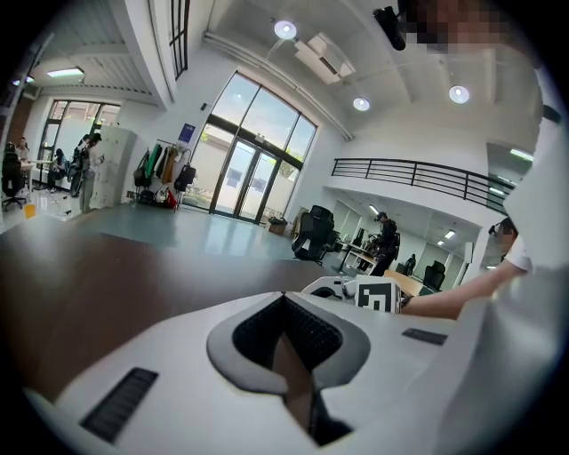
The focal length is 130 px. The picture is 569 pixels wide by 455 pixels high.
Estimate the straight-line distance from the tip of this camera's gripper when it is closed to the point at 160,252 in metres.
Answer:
0.40

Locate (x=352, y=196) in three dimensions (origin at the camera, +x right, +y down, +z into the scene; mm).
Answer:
(2982, -1324, 5387)

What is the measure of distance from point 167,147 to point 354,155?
5953 millimetres

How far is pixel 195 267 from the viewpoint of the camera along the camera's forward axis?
1.057ft

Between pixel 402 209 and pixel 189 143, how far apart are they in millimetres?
6712

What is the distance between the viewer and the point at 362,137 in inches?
167.71

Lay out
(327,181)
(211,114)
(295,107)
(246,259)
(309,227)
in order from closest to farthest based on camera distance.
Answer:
(246,259), (309,227), (211,114), (295,107), (327,181)

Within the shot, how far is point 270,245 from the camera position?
3.27 m

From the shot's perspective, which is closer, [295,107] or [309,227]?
[309,227]

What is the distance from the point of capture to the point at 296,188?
487.8 centimetres

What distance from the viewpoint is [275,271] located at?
49.3 cm

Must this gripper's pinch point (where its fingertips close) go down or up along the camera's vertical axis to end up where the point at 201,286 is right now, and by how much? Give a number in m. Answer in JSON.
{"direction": "down", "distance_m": 0.087}

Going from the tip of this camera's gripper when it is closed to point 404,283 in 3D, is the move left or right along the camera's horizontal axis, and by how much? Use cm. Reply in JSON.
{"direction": "right", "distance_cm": 113.3}

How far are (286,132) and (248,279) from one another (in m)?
5.10

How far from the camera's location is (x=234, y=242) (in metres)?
2.67

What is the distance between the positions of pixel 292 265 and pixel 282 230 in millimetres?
4185

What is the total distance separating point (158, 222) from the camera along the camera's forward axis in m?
2.02

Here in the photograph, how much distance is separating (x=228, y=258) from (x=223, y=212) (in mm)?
4024

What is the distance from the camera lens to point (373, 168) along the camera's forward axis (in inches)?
152.70

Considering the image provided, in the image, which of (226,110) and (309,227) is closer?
(309,227)

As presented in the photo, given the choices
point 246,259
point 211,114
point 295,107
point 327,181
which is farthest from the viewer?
point 327,181

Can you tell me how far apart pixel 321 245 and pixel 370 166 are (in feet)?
12.75

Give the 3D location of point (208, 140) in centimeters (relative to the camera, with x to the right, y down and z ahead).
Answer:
(-209.2, -241.7, 309.0)

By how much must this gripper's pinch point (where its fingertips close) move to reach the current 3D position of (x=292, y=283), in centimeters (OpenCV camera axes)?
(2.2, 14.7, 34.4)

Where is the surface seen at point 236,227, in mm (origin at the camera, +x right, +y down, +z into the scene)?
(-1271, 17, 3557)

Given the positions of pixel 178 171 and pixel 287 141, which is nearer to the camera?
pixel 178 171

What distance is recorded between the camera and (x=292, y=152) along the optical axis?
177.09 inches
